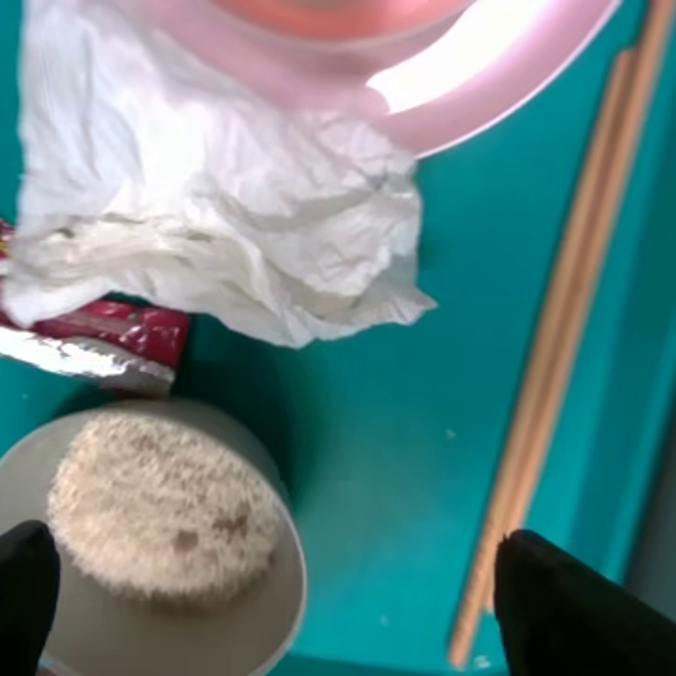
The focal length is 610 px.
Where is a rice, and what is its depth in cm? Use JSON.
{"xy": [168, 526], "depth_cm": 23.8}
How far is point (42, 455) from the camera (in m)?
0.231
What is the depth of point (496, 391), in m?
0.227
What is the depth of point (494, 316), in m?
0.219
